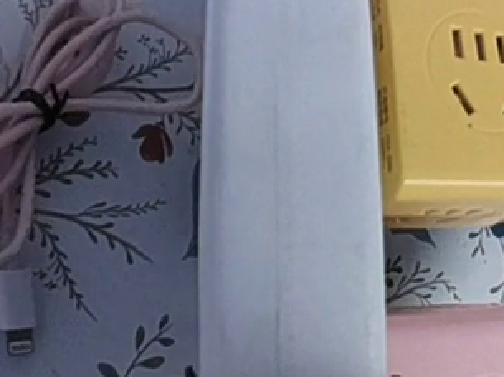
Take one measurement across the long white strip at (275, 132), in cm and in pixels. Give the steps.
Real size ≈ 2.8 cm
Endpoints: (205, 132), (374, 132)
Size in the image = 374 − 205 = 169 px
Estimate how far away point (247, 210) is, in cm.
8.6
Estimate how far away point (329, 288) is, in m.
0.084
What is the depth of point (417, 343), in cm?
10.3
